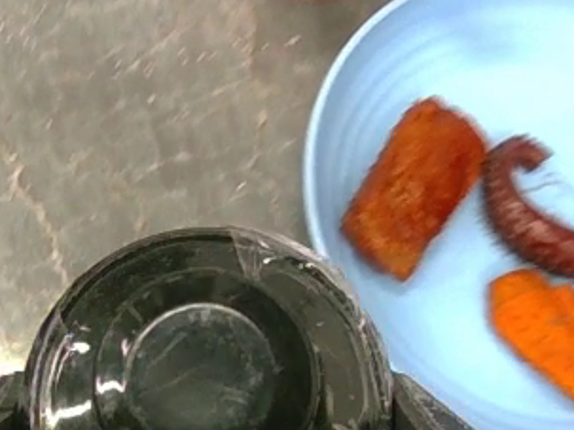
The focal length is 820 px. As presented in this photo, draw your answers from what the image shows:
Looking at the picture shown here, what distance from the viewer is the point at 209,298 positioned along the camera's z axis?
119 millimetres

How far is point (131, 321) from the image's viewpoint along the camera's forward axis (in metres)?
0.12

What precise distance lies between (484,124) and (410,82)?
33mm

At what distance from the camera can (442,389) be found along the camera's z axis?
0.28m

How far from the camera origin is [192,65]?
329mm

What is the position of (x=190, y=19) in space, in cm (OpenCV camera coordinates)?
(-4.0, -7.8, 33.7)

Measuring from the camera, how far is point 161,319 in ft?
0.38

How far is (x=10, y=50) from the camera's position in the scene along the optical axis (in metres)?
0.32

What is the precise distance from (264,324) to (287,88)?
22.4 centimetres

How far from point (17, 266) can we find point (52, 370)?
0.18 m

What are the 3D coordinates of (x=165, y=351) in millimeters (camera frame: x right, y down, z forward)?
(-17, 19, 114)

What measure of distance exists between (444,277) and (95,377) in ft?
0.69

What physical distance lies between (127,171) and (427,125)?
0.11 metres

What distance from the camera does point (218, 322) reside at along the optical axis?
0.12 metres

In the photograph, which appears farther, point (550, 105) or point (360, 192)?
point (550, 105)

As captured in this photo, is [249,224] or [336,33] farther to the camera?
[336,33]

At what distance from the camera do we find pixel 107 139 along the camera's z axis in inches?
12.21

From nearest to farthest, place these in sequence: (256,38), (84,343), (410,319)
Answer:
(84,343)
(410,319)
(256,38)

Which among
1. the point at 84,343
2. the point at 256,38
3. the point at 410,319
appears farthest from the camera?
the point at 256,38

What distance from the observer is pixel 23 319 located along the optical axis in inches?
10.95

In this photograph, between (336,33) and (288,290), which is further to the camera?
(336,33)

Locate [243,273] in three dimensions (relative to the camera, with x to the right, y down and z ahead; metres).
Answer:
(-0.007, 0.009, 0.123)

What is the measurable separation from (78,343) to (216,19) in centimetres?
24.2
